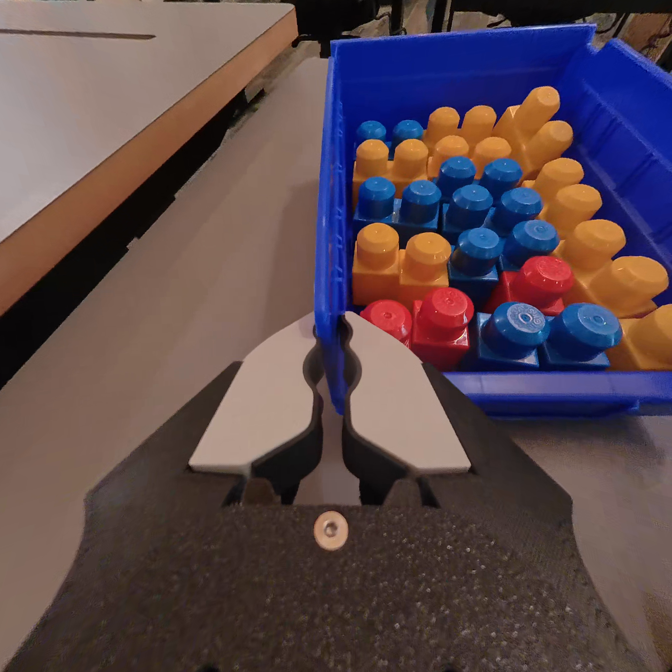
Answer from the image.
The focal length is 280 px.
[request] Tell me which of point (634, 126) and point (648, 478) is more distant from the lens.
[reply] point (634, 126)
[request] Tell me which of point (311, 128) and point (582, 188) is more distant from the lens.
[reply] point (311, 128)
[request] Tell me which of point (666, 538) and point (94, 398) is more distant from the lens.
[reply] point (94, 398)
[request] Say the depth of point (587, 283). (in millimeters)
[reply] 174
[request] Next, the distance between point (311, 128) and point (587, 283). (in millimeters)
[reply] 361
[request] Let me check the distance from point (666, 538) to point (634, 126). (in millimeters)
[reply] 249
